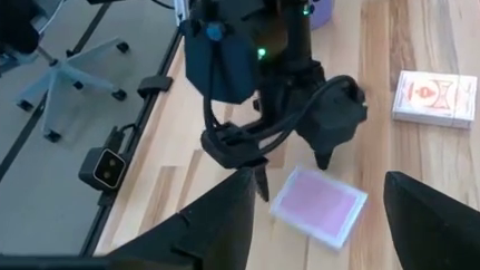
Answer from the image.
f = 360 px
- true width of the pink-backed card pack @ (316, 204): 9.2 centimeters
